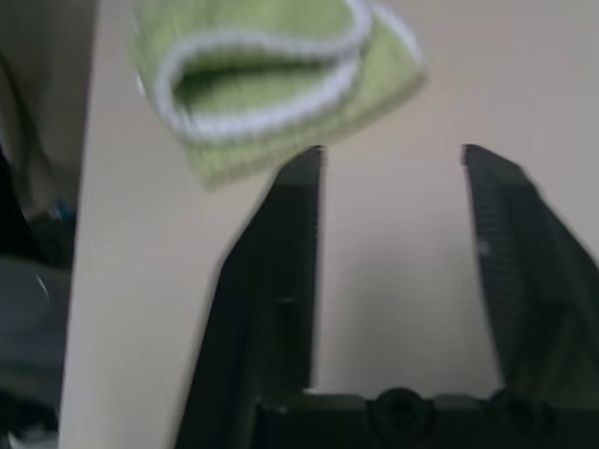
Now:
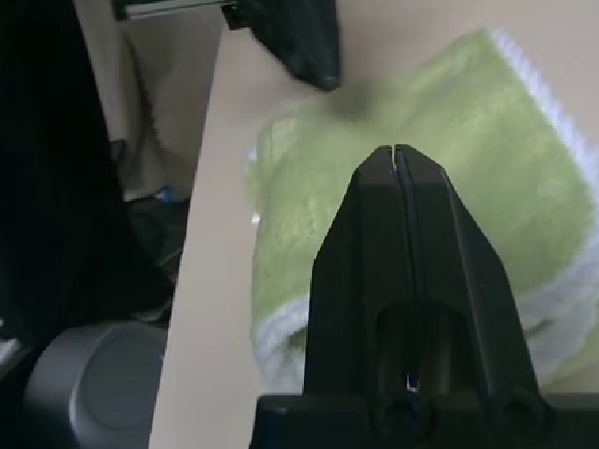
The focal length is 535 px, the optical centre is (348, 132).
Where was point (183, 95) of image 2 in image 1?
[65, 105]
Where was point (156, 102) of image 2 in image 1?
[38, 116]
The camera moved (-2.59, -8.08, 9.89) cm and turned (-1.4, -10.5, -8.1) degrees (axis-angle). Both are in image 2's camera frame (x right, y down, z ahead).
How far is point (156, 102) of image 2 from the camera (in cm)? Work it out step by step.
Same point in image 1: (38, 116)
Lens distortion: small
With the camera's turn undone = (38, 116) rotated by (1.4, 10.5, 8.1) degrees = (163, 71)
Disparity in y = 71 − 102 = -31 px
Pixels from centre = 71 − 132 = -61 px
Depth = (focal length × move down − pixels from centre × move ahead) ÷ disparity = (535 × (-8.08) − (-61) × 9.89) ÷ (-31) = (-4322.8 − (-603.29)) ÷ (-31) = -3719.51 ÷ (-31) = 120.0 cm
